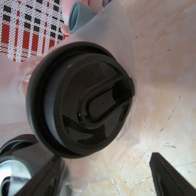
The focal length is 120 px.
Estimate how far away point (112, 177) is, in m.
0.27
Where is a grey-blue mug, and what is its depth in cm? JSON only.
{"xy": [79, 18], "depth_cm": 30.4}
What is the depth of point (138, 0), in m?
0.24
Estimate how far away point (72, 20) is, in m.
0.36
